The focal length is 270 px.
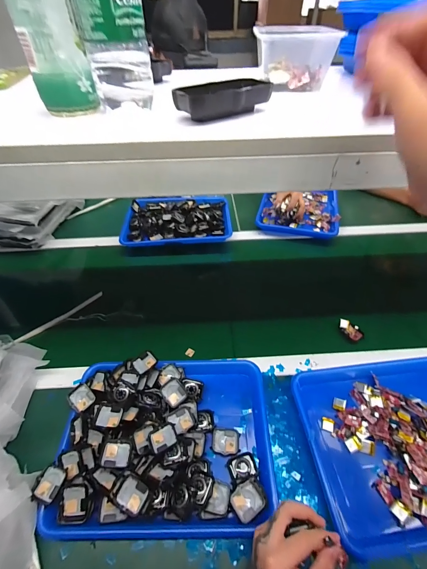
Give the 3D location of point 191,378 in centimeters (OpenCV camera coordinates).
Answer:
(-4.0, 17.4, 50.3)

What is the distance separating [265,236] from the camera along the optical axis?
82.1 cm

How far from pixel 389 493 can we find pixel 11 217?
1.021 metres

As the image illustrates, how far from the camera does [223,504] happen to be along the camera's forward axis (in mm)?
385

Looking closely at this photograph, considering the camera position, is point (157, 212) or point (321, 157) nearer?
point (321, 157)

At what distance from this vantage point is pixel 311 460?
1.413 feet

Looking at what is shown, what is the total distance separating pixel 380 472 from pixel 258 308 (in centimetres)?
40.2

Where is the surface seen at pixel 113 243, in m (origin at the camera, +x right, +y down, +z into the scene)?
(-0.293, -0.120, 0.796)

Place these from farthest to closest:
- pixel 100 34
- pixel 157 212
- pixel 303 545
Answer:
pixel 157 212 → pixel 303 545 → pixel 100 34

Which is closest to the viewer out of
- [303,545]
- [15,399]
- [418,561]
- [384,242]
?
[303,545]

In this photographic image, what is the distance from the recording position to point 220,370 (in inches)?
20.11

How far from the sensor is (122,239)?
78.3 centimetres

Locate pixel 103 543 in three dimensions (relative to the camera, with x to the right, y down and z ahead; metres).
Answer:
(-0.150, 0.353, 0.370)

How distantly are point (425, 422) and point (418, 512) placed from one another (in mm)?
127

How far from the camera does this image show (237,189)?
1.002 feet

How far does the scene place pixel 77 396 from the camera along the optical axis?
1.542ft

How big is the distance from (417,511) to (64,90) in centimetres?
68.7

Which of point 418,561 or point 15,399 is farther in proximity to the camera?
point 15,399

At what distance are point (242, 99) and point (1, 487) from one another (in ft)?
1.791

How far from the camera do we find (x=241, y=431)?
46.2 centimetres

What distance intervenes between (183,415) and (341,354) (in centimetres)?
33.5

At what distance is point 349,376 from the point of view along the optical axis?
1.686 feet

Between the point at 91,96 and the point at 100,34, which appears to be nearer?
the point at 100,34
